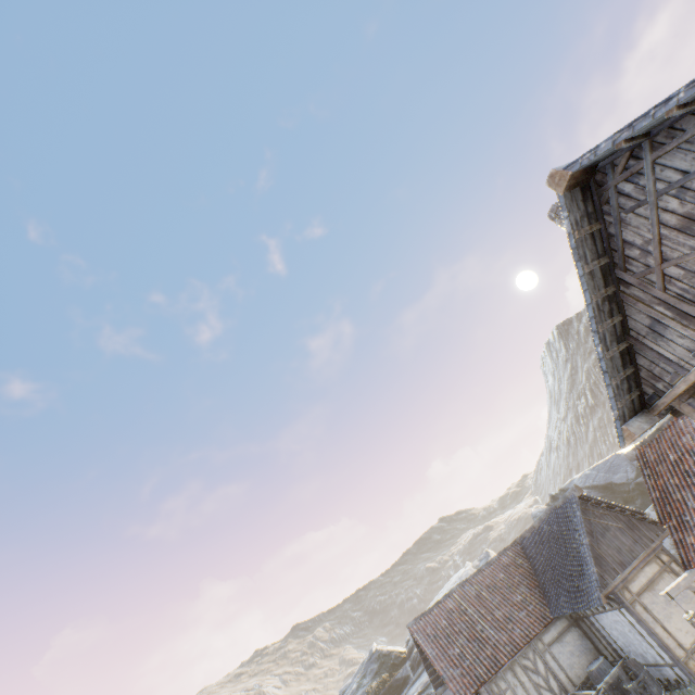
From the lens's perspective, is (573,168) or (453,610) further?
(453,610)

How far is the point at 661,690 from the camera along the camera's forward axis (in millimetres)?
11969

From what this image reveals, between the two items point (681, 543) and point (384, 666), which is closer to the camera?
point (681, 543)

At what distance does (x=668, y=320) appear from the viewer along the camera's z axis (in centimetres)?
523

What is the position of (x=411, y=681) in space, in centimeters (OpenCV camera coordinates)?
(533, 2802, 2916)

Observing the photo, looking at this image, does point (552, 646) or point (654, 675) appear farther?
point (552, 646)

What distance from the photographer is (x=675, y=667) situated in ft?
38.0

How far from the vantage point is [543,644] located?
48.8ft

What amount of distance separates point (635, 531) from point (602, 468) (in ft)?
65.5

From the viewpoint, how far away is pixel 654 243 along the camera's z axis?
5.01 meters

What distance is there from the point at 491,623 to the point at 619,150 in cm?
1947

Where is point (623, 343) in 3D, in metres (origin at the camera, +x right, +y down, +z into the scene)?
(4.64, -0.06, 5.83)

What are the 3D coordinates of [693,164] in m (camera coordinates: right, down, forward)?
(4.35, -2.30, 4.37)

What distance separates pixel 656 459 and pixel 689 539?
2396mm

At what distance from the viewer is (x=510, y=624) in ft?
51.6

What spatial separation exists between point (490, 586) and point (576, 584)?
5358 mm

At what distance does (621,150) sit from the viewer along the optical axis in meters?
4.92

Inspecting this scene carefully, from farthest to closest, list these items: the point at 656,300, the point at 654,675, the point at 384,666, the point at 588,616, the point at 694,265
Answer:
the point at 384,666, the point at 588,616, the point at 654,675, the point at 656,300, the point at 694,265

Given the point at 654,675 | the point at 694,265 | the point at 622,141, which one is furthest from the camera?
the point at 654,675

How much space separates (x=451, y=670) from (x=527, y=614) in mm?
4255

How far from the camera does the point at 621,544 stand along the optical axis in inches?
542

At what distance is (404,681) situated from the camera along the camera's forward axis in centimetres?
2953

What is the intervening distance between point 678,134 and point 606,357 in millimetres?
3144
